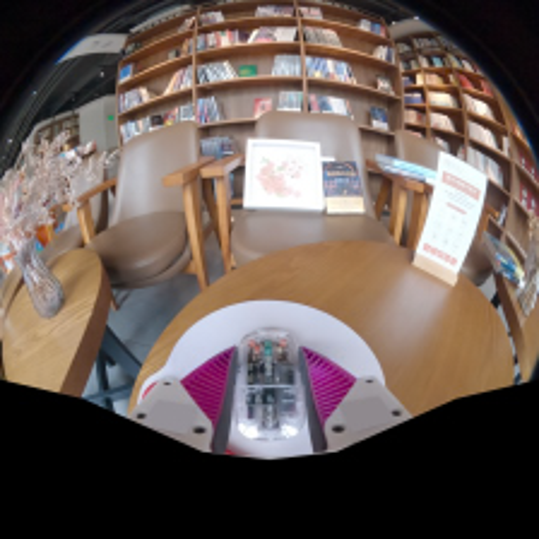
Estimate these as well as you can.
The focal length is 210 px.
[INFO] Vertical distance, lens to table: 8.2in
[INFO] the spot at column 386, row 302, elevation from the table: 0.0in
